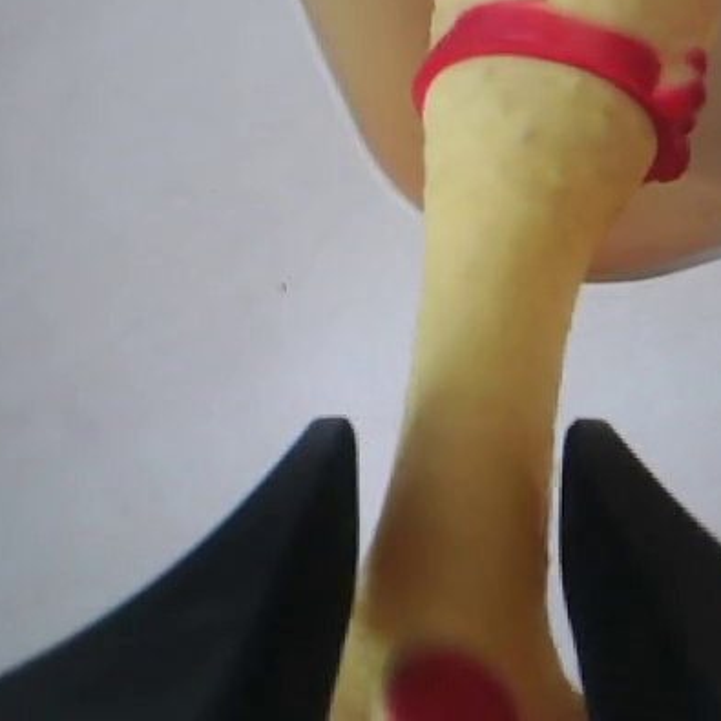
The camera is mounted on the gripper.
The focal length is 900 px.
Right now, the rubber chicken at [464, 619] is 2 cm from the gripper tips.
